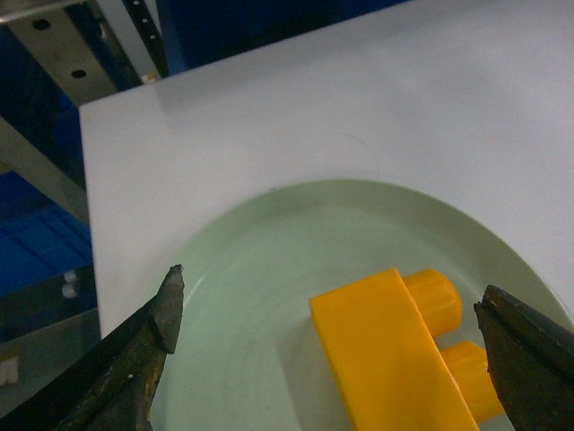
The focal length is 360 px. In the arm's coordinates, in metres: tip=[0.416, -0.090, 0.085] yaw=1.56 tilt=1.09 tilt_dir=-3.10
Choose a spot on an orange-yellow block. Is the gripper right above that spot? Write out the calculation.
Orange-yellow block: pixel (397, 385)
Going straight down, the gripper lands at: (330, 336)
Offset right in the image ≈ 0.021 m
Offset up in the image ≈ -0.018 m
Image right, in the arm's axes = (cos(yaw), sin(yaw)) = (cos(1.56), sin(1.56)) = (0.011, 1.000)
Image up, in the arm's axes = (-sin(yaw), cos(yaw)) = (-1.000, 0.011)
Move = offset right * image right + offset up * image up = 0.021 * (0.011, 1.000) + (-0.018) * (-1.000, 0.011) = (0.018, 0.021) m
Target = tip + move = (0.416, -0.090) + (0.018, 0.021) = (0.434, -0.069) m
Length of the move = sqrt(0.018^2 + 0.021^2) = 0.028 m
Lined up (within 0.02 m)? 0.028 >= 0.02, so no
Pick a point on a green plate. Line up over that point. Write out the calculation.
Green plate: pixel (247, 368)
Going straight down, the gripper lands at: (330, 336)
Offset right in the image ≈ -0.037 m
Offset up in the image ≈ -0.004 m
Image right, in the arm's axes = (cos(yaw), sin(yaw)) = (cos(1.56), sin(1.56)) = (0.011, 1.000)
Image up, in the arm's axes = (-sin(yaw), cos(yaw)) = (-1.000, 0.011)
Move = offset right * image right + offset up * image up = -0.037 * (0.011, 1.000) + (-0.004) * (-1.000, 0.011) = (0.004, -0.037) m
Target = tip + move = (0.416, -0.090) + (0.004, -0.037) = (0.420, -0.127) m
Length of the move = sqrt(0.004^2 + (-0.037)^2) = 0.037 m
Lined up before moving (within 0.02 m)? 0.037 >= 0.02, so no
